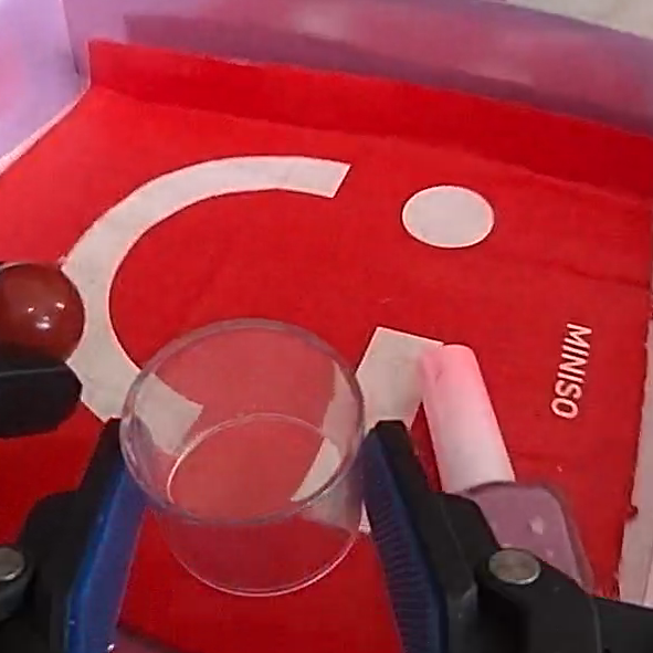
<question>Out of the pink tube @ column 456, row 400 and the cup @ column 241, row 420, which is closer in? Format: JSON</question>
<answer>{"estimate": "cup"}</answer>
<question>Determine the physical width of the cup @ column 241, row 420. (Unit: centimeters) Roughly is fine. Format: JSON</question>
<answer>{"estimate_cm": 4}</answer>
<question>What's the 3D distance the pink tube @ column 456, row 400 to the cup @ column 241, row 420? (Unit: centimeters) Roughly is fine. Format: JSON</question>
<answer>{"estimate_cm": 7}</answer>
